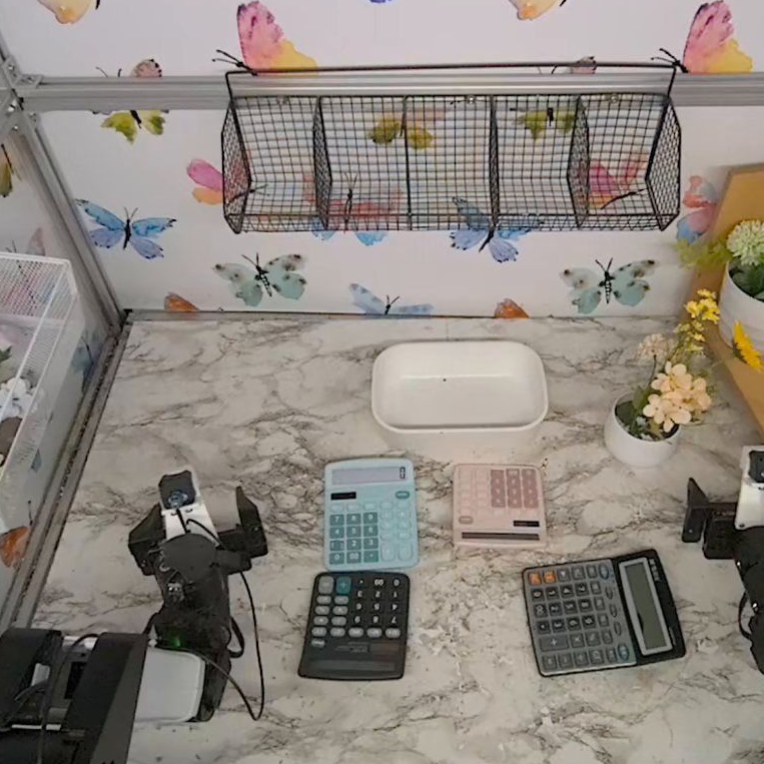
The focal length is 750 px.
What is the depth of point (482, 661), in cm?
88.1
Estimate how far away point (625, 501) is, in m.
1.02
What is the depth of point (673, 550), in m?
0.97
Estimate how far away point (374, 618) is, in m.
0.89
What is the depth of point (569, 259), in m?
1.18
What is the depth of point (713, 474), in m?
1.05
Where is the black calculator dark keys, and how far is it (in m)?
(353, 625), 0.881 m
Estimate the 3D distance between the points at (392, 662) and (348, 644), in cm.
5.5
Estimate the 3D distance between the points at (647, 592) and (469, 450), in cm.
30.8
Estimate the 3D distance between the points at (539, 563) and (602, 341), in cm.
40.6
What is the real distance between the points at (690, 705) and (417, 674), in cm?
31.1
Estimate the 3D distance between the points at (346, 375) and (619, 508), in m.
0.45
